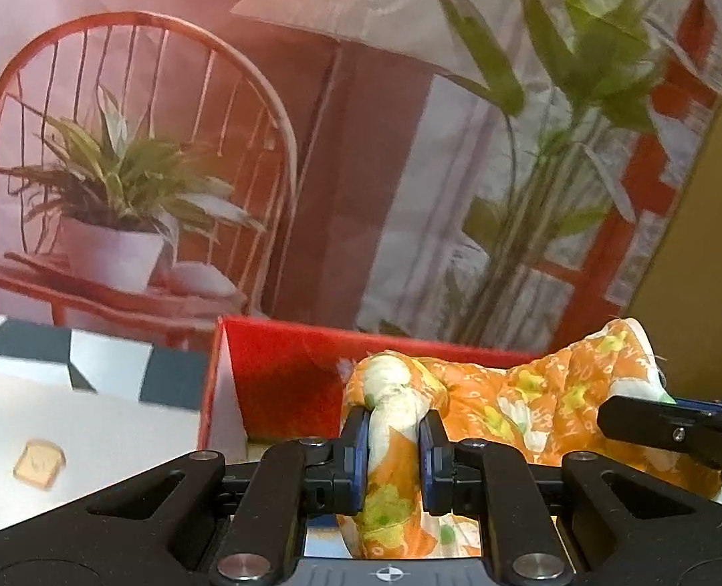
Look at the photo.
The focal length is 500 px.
- Please report the distance between the lens and point [474, 8].
a: 50 centimetres
b: 104 centimetres
- a
- What's the camera depth reading for point [547, 139]?
a: 89 centimetres
b: 137 centimetres
c: 57 centimetres
- c
- Tell me the distance from the viewpoint to point [158, 327].
a: 36 centimetres
b: 61 centimetres
- b
